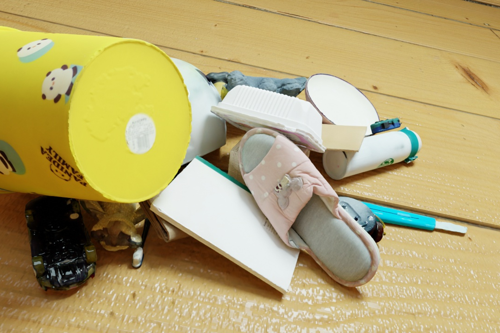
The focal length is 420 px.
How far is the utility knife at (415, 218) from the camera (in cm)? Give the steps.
Edges: (370, 209), (466, 232)
Real size parallel to the image plane: about 16.9 cm
Size in the image = sqrt((466 - 370)^2 + (232 - 209)^2) = 99 px
Distance from the camera = focal length * real size / size in the image = 420 * 16.9 / 99 = 71.7 cm
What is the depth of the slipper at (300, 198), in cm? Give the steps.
Edges: (243, 135), (363, 284)
Real size parallel to the image plane: about 27.1 cm
Size in the image = sqrt((363 - 243)^2 + (284 - 135)^2) = 191 px
Distance from the camera = focal length * real size / size in the image = 420 * 27.1 / 191 = 59.6 cm
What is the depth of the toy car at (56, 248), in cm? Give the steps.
Edges: (60, 197), (60, 290)
Real size parallel to the image plane: about 11.9 cm
Size in the image = 290 - 197 = 93 px
Distance from the camera = focal length * real size / size in the image = 420 * 11.9 / 93 = 53.7 cm
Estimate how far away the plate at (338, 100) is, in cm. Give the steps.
Edges: (305, 92), (379, 116)
Real size parallel to the image plane: about 17.3 cm
Size in the image = sqrt((379 - 305)^2 + (116 - 92)^2) = 78 px
Distance from the camera = focal length * real size / size in the image = 420 * 17.3 / 78 = 93.2 cm
